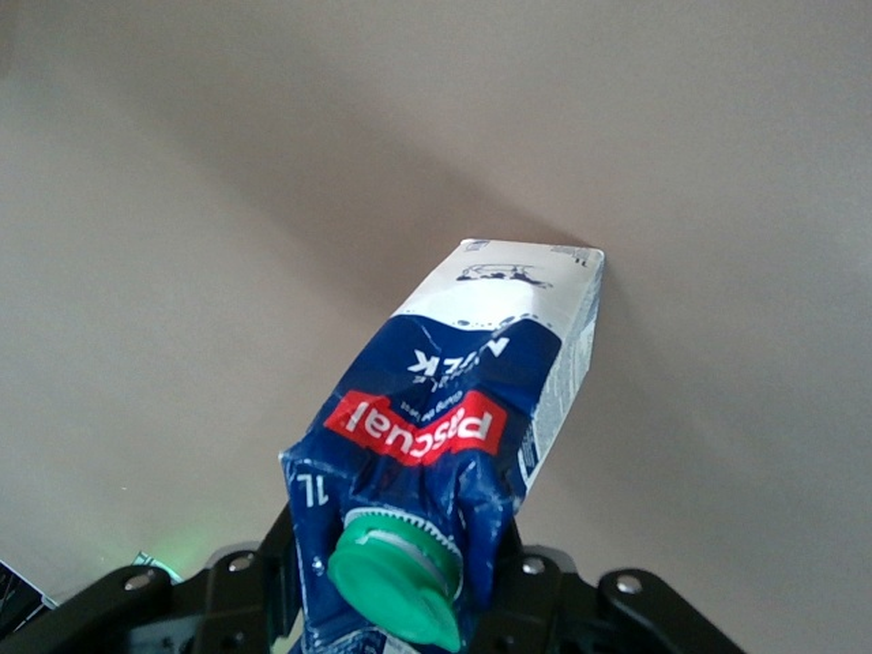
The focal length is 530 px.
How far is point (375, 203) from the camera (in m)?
0.290
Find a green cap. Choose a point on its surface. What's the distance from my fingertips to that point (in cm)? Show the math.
Where the fingertips would meet: pixel (404, 521), depth ≈ 16.4 cm
Green cap: pixel (391, 568), depth ≈ 11.2 cm
Forward = object depth - fingertip depth = 11.2 - 16.4 = -5.2 cm
Right of the fingertips ≈ 0.1 cm
Down from the fingertips ≈ -0.9 cm
Straight-line distance = √(forward² + right² + down²) = √((-5.2)² + 0.1² + (-0.9)²) = 5.3 cm
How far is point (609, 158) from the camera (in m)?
0.240
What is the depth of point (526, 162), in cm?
25.3
